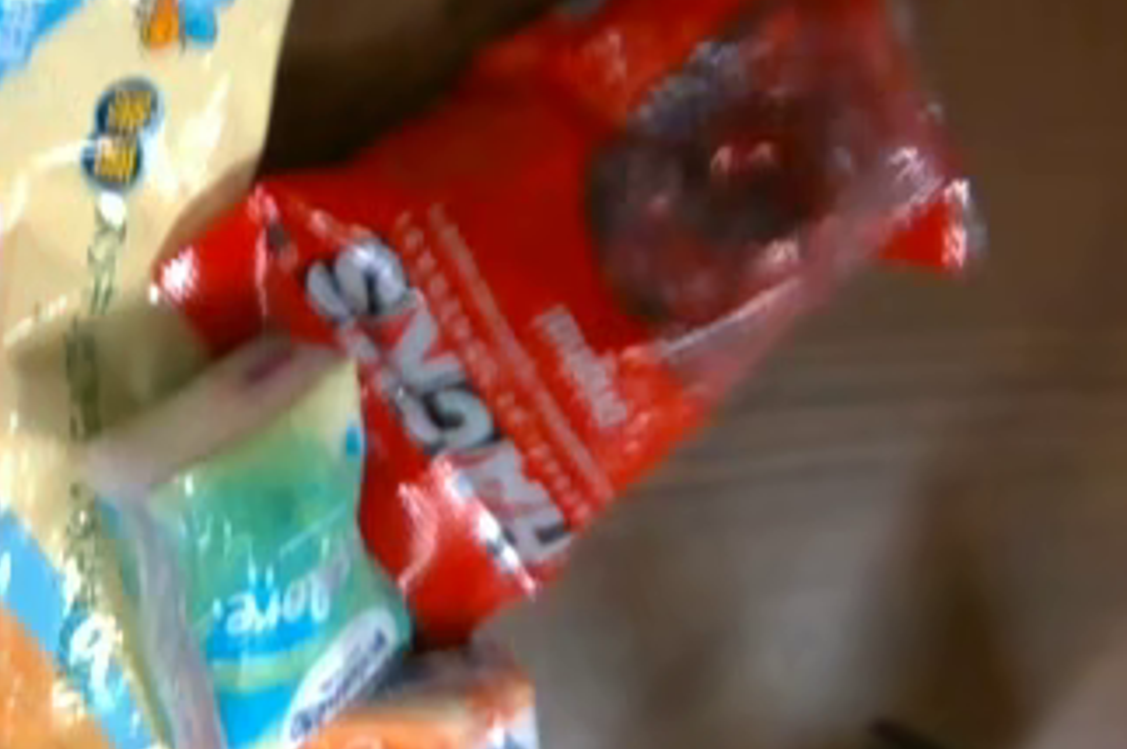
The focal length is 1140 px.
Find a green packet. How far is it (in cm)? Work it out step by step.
Position in the image: (267, 617)
Edges: (209, 374), (300, 740)
Apparent size = sqrt((300 - 209)^2 + (740 - 374)^2) = 377 px
Real size ≈ 7.1 cm
Distance = focal length * real size / apparent size = 1140 * 7.1 / 377 = 21.5 cm
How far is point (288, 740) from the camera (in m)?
0.213
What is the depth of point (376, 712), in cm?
24.0
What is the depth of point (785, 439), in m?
0.295
